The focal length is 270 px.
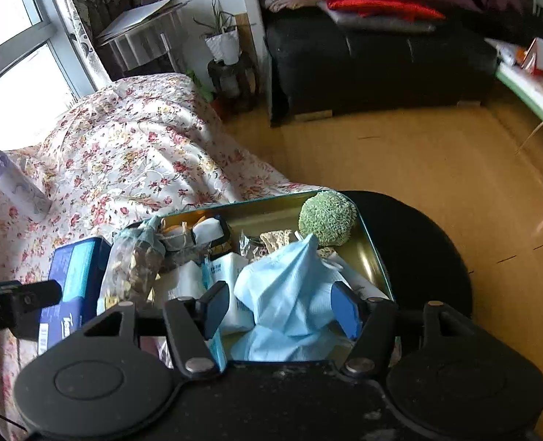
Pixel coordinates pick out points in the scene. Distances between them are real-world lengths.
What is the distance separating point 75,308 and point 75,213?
252mm

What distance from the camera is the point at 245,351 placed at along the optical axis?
21.0 centimetres

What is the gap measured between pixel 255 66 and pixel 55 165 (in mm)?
892

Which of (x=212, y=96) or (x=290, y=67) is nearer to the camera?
(x=290, y=67)

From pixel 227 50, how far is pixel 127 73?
39.7 centimetres

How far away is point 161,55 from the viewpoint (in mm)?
768

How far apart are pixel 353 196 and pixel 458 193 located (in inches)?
21.64

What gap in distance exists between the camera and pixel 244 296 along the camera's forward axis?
0.222 m

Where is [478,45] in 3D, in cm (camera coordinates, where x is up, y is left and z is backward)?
(72.2, -84.0, -70.0)

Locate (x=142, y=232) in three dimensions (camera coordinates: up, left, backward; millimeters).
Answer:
(-12, 122, -237)

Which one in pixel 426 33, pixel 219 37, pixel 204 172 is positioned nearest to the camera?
pixel 204 172

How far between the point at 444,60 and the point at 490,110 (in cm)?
44.6

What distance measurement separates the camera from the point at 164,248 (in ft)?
0.822

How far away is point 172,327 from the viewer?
0.235ft

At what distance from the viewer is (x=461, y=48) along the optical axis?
713 mm

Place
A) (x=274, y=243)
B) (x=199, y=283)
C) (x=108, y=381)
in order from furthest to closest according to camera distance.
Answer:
(x=274, y=243) > (x=199, y=283) > (x=108, y=381)

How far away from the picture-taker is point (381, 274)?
24.6 cm

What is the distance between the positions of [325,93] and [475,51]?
690 millimetres

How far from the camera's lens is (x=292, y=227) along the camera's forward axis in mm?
322

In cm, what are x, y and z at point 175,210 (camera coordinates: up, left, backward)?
(1.2, 12.0, -33.0)

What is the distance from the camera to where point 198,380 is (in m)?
0.051

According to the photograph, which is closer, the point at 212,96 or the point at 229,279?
the point at 229,279

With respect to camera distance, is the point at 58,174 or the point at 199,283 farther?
the point at 58,174
